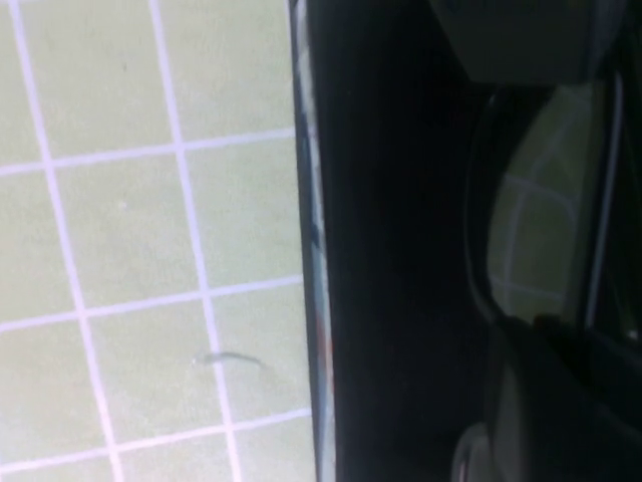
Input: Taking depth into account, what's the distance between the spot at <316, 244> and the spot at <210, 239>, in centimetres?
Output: 3.5 centimetres
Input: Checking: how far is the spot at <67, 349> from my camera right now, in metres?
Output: 0.204 metres
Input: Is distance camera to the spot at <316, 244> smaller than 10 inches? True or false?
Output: true
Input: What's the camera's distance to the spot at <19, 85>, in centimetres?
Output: 18.6 centimetres
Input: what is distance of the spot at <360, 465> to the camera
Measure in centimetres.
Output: 20.6 centimetres
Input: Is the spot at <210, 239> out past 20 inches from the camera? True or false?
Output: false
